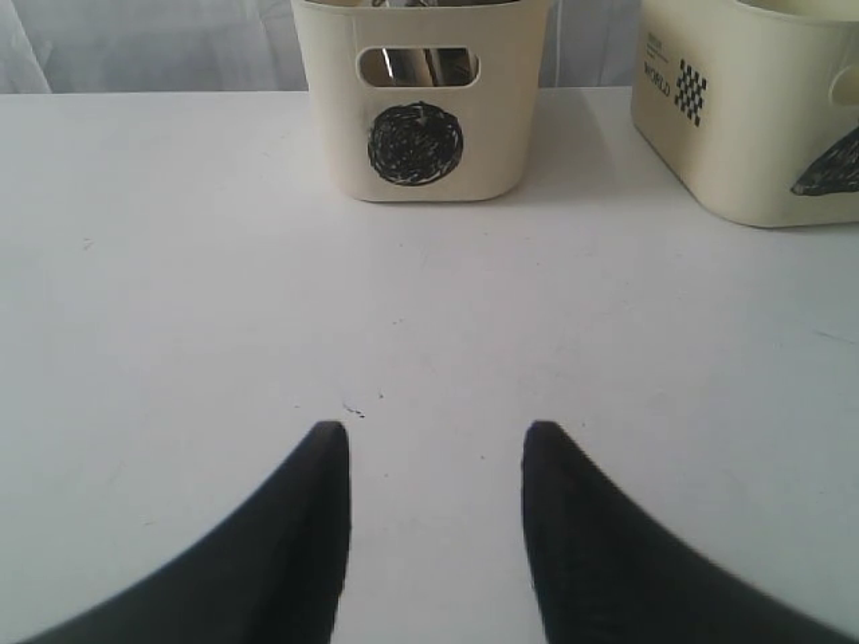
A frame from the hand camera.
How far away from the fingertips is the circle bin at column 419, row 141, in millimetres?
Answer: Around 366mm, I'd say.
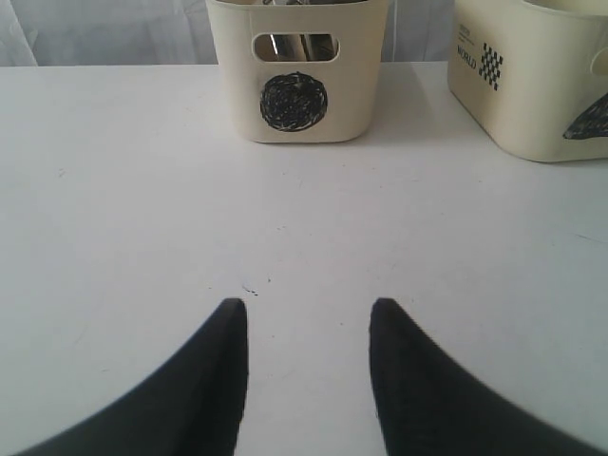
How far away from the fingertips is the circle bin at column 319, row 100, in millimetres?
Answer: Around 366mm, I'd say.
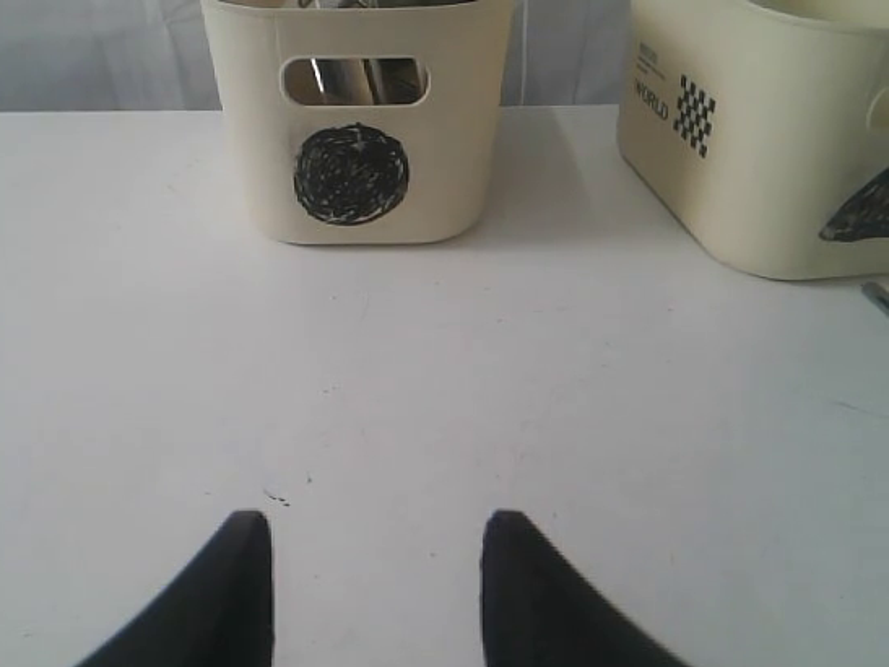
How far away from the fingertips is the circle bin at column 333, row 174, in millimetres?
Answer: Around 365mm, I'd say.
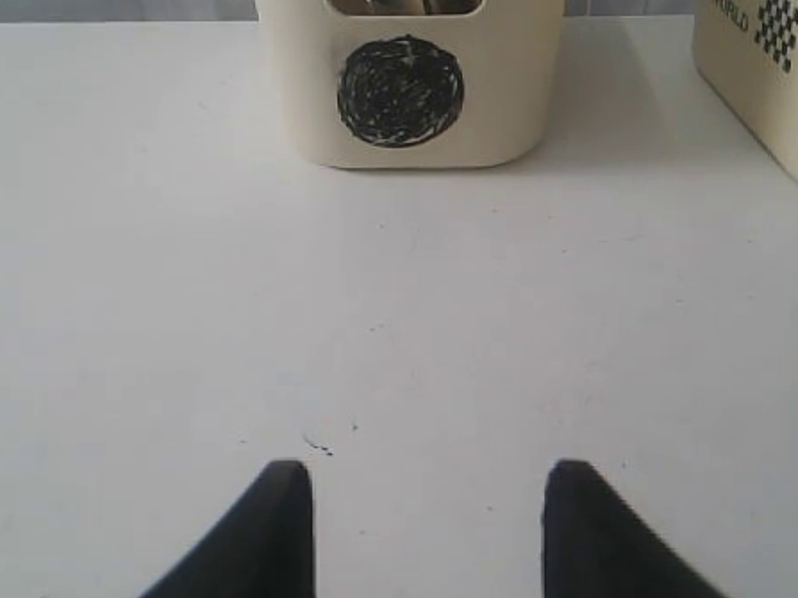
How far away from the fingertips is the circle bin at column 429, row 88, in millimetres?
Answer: Around 365mm, I'd say.
